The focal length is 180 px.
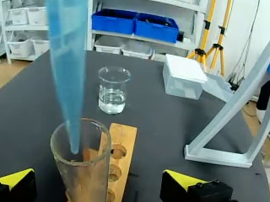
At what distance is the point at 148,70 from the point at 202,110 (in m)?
0.22

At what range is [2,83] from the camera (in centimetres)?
161.3

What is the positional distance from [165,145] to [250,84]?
0.633ft

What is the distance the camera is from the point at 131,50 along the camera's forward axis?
191.6 cm

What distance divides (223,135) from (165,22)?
5.973 feet

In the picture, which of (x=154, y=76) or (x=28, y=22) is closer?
(x=154, y=76)

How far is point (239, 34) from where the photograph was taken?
1958 mm

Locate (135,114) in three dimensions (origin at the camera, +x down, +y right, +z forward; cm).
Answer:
(3.0, 0.1, 38.9)

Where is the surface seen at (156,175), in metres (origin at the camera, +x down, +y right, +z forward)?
(0.121, 0.039, 0.275)

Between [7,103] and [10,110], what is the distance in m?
0.03

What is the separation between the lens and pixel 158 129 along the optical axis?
0.36 m

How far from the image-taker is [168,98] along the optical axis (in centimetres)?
45.9

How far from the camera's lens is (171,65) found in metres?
0.48

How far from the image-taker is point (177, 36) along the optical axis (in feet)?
5.71

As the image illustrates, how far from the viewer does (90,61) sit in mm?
569

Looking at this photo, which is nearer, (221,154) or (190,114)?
(221,154)

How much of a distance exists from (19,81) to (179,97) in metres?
0.45

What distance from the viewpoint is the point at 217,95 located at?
0.46m

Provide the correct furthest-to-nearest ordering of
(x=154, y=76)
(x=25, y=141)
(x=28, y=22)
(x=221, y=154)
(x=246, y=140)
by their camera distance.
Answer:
(x=28, y=22) → (x=154, y=76) → (x=246, y=140) → (x=221, y=154) → (x=25, y=141)

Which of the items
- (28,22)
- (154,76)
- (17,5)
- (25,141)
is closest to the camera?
(25,141)

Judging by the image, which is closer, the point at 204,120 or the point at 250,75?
the point at 250,75

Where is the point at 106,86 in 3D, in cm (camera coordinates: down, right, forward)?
(-2.8, -5.5, 33.7)

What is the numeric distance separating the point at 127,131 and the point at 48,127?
179mm
